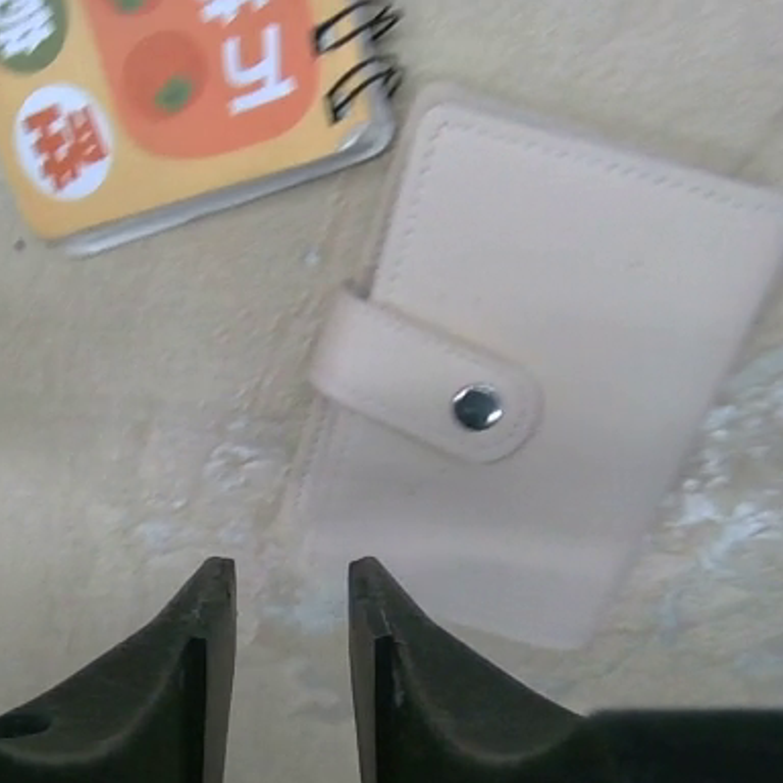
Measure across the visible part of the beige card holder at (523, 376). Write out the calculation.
True size ≈ 8.0 cm
Edges: (339, 297), (691, 442)
Size in the image = √((691 − 339)² + (442 − 297)²) = 381 px
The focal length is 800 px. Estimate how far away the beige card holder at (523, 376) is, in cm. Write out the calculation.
Depth = focal length × true size / size in the image = 800 × 8.0 / 381 = 16.8 cm
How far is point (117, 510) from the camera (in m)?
0.21
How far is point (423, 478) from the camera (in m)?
0.18
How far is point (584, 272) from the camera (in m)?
0.16
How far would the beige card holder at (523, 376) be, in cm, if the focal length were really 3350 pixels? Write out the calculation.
Depth = focal length × true size / size in the image = 3350 × 8.0 / 381 = 70.3 cm
